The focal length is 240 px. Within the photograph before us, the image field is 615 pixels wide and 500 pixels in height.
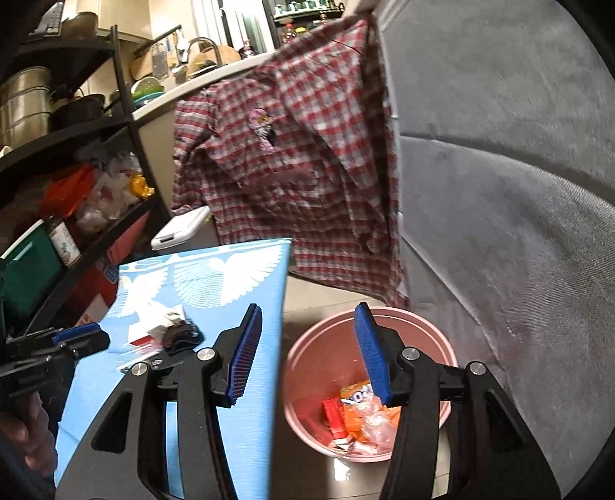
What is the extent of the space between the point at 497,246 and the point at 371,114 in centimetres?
35.2

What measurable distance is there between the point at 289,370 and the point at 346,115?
46.0cm

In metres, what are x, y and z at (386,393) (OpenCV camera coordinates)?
(0.025, 0.044, 0.061)

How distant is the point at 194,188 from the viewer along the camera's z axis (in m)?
0.797

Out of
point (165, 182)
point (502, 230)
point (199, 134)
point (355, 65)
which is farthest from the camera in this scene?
point (165, 182)

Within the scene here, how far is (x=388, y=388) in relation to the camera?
0.062m

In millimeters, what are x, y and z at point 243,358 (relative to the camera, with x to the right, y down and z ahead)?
(-24, 40, 81)

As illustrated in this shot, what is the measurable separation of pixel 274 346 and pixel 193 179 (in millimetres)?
729

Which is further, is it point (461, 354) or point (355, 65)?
point (355, 65)

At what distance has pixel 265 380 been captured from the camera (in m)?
0.252

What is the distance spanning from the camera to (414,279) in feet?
1.326

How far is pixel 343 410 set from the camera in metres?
0.388

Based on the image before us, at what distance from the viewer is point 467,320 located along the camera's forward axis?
0.238 meters

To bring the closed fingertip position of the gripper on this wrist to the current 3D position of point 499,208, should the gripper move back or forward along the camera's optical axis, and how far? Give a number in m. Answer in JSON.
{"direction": "forward", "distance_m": 0.025}

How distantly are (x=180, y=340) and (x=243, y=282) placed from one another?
0.558 ft

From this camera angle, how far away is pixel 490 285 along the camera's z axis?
0.610 feet

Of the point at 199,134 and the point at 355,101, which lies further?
the point at 199,134

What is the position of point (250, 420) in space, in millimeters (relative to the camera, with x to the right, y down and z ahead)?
(-64, 185, 207)

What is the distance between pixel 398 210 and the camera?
1.461 feet

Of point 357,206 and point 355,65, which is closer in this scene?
point 355,65

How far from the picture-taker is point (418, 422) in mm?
45

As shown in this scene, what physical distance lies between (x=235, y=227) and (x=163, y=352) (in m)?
0.642

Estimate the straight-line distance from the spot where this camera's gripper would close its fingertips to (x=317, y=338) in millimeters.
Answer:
258

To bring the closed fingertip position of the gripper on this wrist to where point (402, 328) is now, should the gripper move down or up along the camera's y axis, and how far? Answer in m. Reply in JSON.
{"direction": "down", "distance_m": 0.090}

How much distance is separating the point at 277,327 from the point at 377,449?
29.2 centimetres

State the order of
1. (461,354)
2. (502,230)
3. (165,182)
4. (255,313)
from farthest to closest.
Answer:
(165,182) → (461,354) → (502,230) → (255,313)

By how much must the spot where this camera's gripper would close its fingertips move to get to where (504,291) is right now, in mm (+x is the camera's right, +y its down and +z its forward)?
(182, 0, 31)
